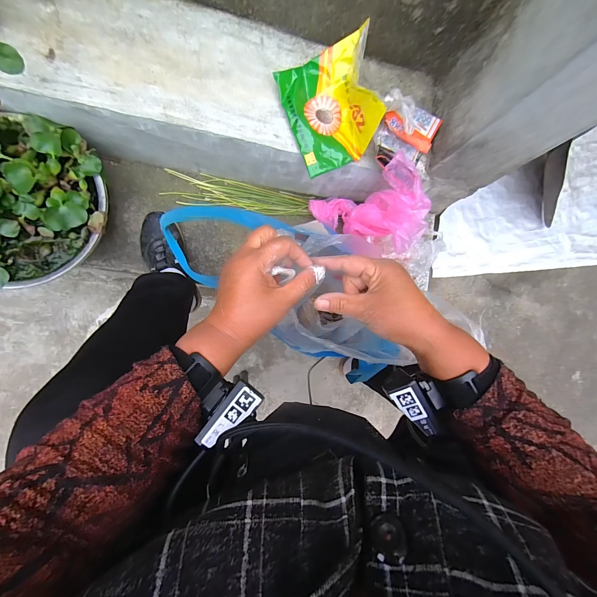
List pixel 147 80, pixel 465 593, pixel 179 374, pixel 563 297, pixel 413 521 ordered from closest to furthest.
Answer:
pixel 465 593 < pixel 413 521 < pixel 179 374 < pixel 147 80 < pixel 563 297

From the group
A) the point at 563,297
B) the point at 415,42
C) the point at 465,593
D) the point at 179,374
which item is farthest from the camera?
the point at 563,297

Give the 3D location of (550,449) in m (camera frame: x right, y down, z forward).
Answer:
(0.214, 0.129, 0.242)

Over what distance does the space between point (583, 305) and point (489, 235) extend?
489 millimetres

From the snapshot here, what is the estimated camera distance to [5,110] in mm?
538

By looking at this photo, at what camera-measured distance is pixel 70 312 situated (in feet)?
2.696

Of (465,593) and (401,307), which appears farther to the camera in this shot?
(401,307)

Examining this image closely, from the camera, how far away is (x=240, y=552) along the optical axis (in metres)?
0.155

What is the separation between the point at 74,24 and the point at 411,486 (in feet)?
2.847

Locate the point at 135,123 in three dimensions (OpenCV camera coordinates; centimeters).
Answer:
(-31.6, -33.9, 55.4)

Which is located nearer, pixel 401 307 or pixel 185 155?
pixel 401 307

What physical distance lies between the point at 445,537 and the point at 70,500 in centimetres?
24.5

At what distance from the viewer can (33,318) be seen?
801 mm

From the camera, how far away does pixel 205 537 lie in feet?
0.517

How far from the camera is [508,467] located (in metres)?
0.254

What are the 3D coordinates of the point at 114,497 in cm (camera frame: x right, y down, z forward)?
(-13.9, 15.1, 21.6)

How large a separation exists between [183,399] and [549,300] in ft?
4.262

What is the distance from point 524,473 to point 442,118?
0.684 meters

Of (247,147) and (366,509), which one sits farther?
(247,147)

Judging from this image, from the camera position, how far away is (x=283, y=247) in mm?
293

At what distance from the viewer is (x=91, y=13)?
53.8cm

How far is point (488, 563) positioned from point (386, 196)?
0.611 metres

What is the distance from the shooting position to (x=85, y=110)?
533 millimetres
